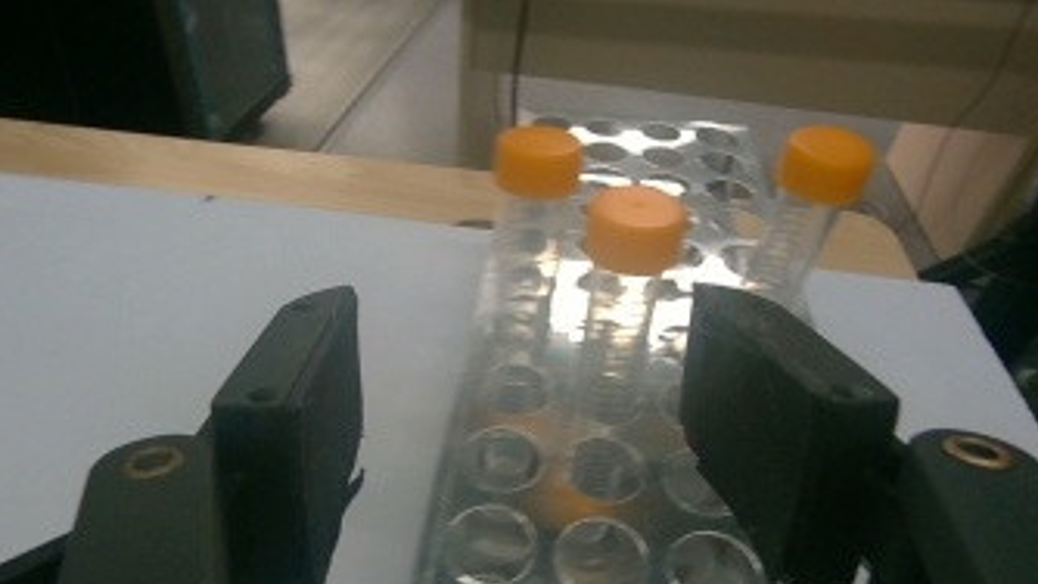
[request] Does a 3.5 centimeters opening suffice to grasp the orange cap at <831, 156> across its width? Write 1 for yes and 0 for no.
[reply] 1
